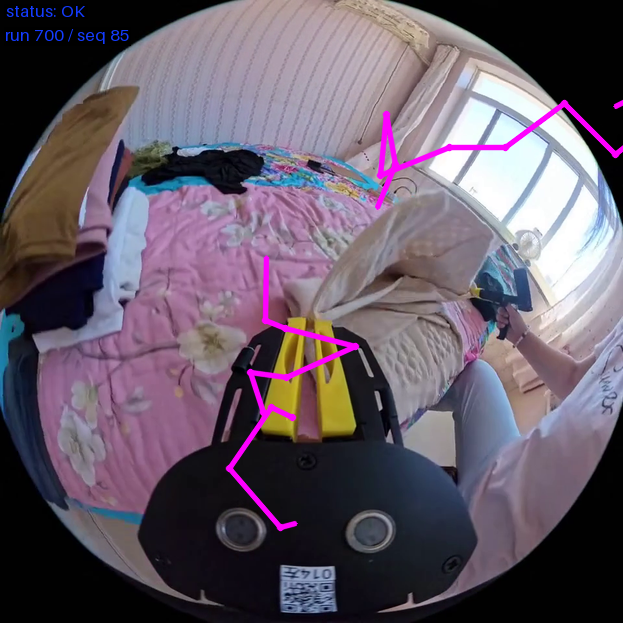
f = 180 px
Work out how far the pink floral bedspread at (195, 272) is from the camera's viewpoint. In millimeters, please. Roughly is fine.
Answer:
318 millimeters
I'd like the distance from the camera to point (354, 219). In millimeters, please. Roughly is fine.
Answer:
667 millimeters
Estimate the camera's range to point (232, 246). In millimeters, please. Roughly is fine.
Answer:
397 millimeters
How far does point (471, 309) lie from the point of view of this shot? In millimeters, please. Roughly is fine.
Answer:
621 millimeters
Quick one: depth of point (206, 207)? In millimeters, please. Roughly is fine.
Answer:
439 millimeters
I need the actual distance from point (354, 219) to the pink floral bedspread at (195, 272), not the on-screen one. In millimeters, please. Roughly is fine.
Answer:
618 millimeters
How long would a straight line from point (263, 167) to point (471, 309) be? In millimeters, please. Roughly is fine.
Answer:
1283 millimeters
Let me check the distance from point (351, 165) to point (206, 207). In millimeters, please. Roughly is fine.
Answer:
1911 millimeters
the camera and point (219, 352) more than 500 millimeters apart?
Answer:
no
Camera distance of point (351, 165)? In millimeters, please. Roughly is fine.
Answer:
1574 millimeters
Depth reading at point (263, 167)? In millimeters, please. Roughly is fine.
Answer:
802 millimeters
